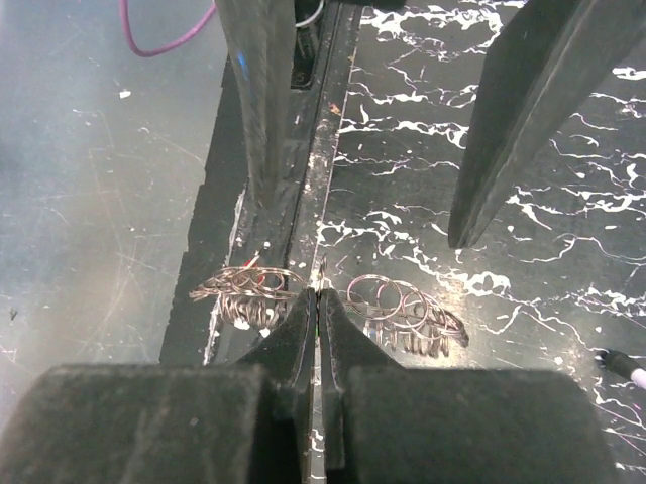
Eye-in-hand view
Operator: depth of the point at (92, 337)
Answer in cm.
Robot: 45.7 cm
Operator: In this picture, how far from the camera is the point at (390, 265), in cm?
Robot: 41.9 cm
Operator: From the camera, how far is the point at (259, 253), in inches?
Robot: 17.5 in
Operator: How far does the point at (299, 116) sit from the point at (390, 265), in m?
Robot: 0.204 m
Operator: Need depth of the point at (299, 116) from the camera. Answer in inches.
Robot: 18.3 in
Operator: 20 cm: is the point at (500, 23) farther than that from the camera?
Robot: Yes
